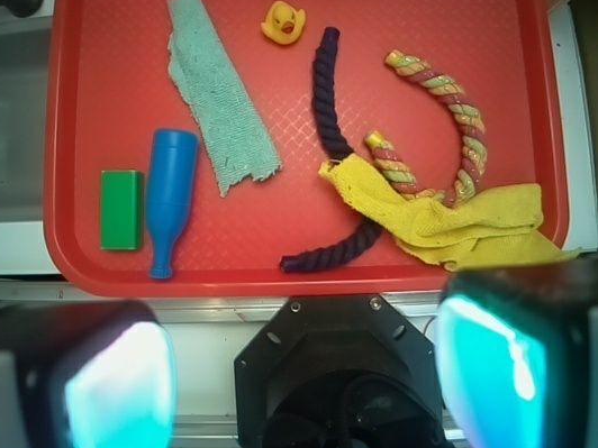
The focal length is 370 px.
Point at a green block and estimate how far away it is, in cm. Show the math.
Pixel: (121, 211)
Edges: (121, 171), (121, 250)
Size in pixels = 250 - 171 = 79 px
Actual size ≈ 6.0 cm
Distance from the camera = focal length × actual size / size in pixels = 370 × 6.0 / 79 = 28.1 cm
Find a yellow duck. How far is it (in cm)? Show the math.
Pixel: (284, 23)
Edges: (274, 42), (293, 6)
Size in pixels = √((293 - 274)² + (42 - 6)²) = 41 px
Actual size ≈ 3.2 cm
Distance from the camera = focal length × actual size / size in pixels = 370 × 3.2 / 41 = 28.9 cm
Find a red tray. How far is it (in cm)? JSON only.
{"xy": [80, 53], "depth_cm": 29.6}
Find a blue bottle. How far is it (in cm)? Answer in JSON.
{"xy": [169, 195], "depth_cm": 27.0}
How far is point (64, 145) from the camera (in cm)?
28.4
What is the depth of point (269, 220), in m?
0.29
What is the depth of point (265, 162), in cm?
28.8
